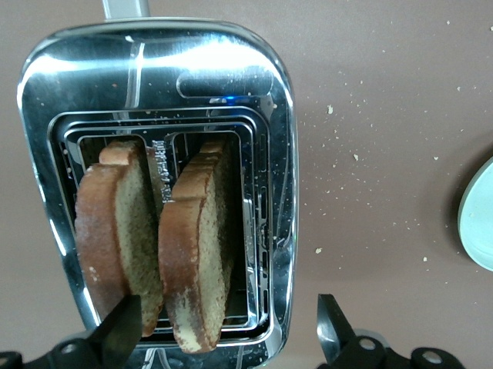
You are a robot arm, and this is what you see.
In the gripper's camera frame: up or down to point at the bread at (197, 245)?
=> up
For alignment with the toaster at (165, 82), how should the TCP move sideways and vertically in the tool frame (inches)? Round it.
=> 1 to the left and 5 up
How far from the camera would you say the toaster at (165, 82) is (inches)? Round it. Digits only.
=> 6
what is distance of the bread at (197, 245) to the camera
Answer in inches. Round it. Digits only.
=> 6
